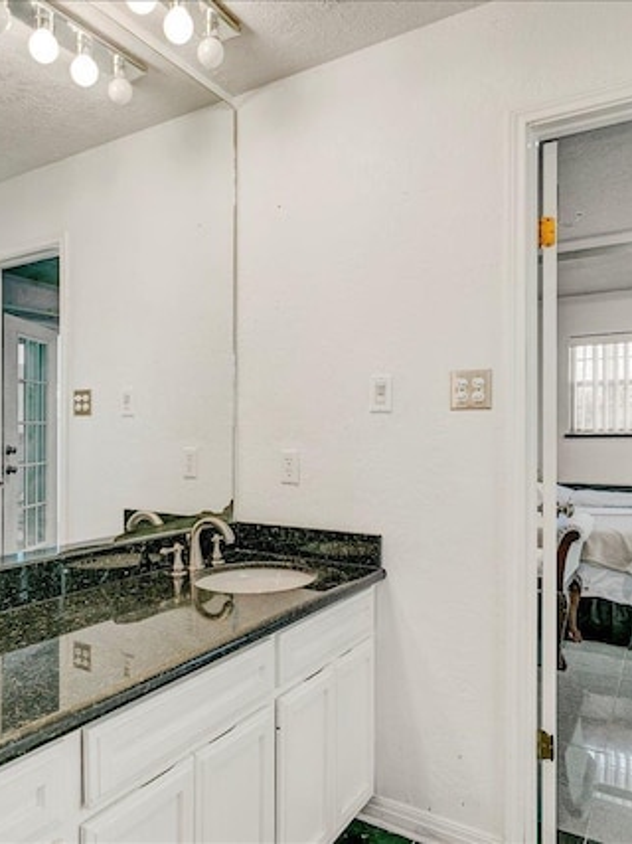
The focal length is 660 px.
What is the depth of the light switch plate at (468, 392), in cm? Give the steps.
Edge pixels: (449, 390), (492, 390)
Actual size ≈ 12.7 cm
Size in the image = 492 − 449 = 43 px
Distance from the camera = focal length × actual size ÷ size in the image = 660 × 12.7 ÷ 43 = 194.9 cm
